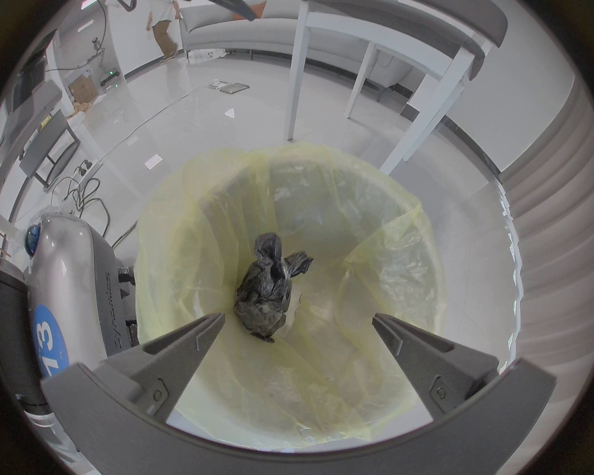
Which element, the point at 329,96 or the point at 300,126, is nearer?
the point at 300,126

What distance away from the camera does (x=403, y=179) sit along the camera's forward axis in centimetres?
49.0

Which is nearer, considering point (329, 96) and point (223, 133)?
point (223, 133)

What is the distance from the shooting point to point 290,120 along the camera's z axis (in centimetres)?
42.8

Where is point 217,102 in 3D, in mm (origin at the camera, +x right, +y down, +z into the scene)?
(-376, -644, 570)

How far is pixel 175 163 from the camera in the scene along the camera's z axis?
412 millimetres

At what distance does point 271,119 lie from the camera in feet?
1.760

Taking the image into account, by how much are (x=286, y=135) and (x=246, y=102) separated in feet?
1.169

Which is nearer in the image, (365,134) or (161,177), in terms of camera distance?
(161,177)

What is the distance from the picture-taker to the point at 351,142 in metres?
0.529

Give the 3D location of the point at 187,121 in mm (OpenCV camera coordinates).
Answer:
(-458, -488, 500)

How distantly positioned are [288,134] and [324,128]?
0.175m

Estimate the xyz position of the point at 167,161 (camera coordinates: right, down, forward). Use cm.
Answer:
(-43.0, -25.4, 41.3)

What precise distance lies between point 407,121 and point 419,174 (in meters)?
0.558

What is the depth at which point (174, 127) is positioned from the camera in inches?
19.04

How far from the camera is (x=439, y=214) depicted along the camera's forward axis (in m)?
0.456

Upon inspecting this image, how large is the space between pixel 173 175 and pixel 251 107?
1.477ft

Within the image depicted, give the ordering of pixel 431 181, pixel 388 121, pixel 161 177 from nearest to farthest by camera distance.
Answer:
pixel 161 177, pixel 431 181, pixel 388 121

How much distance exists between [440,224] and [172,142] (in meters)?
1.015

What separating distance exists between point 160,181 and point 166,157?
0.111 metres

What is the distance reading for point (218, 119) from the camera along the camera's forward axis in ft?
1.679

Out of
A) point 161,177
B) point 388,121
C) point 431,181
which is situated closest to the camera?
point 161,177

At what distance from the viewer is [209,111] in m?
0.535
